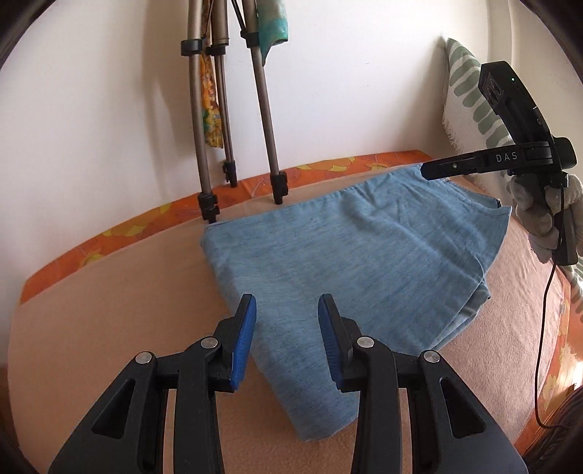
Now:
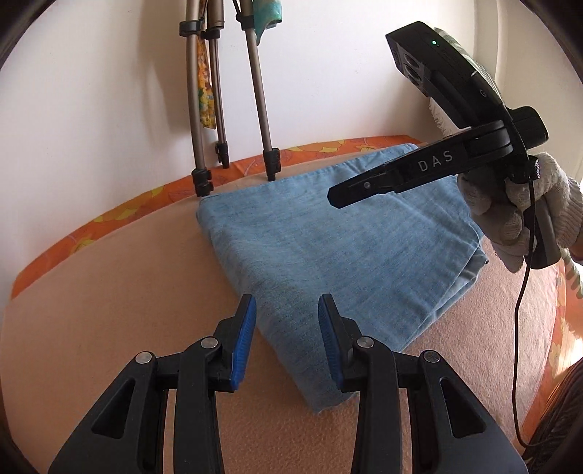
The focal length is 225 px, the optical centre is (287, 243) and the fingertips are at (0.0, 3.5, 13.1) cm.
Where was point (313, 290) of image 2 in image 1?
[308, 332]
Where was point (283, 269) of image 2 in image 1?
[282, 309]
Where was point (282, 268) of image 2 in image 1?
[281, 308]
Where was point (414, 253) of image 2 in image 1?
[415, 289]
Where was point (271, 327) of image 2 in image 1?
[266, 367]
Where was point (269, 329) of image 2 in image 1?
[265, 368]
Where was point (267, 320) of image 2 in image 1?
[263, 360]
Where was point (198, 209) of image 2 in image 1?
[203, 238]
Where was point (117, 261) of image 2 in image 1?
[125, 281]
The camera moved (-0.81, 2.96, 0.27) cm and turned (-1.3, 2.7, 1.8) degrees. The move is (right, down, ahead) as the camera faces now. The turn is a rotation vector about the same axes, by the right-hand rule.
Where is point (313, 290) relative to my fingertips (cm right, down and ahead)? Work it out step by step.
Same point in image 1: (308, 332)
Lens distortion: too large to triangulate
Depth by eye ~ 18.1 cm
Right of the camera = (x - centre x) * depth / focal length = (313 - 287) * 18.1 / 225 = 2.1 cm
Down from the camera = (y - centre y) * depth / focal length = (290 - 243) * 18.1 / 225 = 3.8 cm
From the fingertips = (right, down, depth) - fingertips = (2.1, 3.8, 18.1) - (0.0, 3.5, 13.1) = (2.1, 0.3, 5.0) cm
Between the fingers? no
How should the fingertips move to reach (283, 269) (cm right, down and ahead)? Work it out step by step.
Same point in image 1: (282, 309)
Lens distortion: small
Corrected for the turn = (282, 309) rotated by (1.3, -2.7, -1.8) degrees = (273, 304)
Disparity in y = 304 - 269 = 35 px
Pixels from centre = 304 - 243 = 61 px
Depth = (focal length * move down - pixels from centre * move ahead) / disparity = (225 * 2.96 - 61 * 0.27) / 35 = (666 - 16.47) / 35 = 649.53 / 35 = 18.6 cm
Right of the camera = (x - centre x) * depth / focal length = (283 - 287) * 18.6 / 225 = -0.3 cm
Down from the camera = (y - centre y) * depth / focal length = (269 - 243) * 18.6 / 225 = 2.1 cm
From the fingertips = (right, down, depth) - fingertips = (-0.3, 2.1, 18.6) - (0.0, 3.5, 13.1) = (-0.3, -1.4, 5.5) cm
Between the fingers? no
